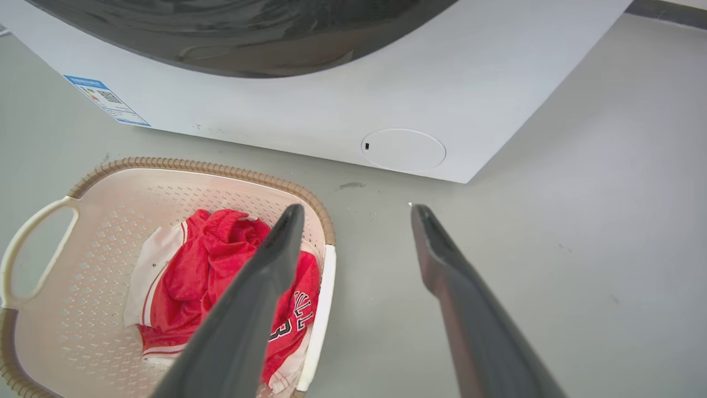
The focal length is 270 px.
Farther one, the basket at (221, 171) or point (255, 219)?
Point (255, 219), I'd say.
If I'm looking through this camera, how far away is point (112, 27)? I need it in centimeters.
Estimated at 22 cm.
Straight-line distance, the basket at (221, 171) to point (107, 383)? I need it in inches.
Roughly 11 in.
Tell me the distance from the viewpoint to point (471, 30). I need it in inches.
Around 8 in.
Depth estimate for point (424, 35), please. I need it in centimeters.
Approximately 21 cm.
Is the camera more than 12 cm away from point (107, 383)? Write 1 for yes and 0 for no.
1
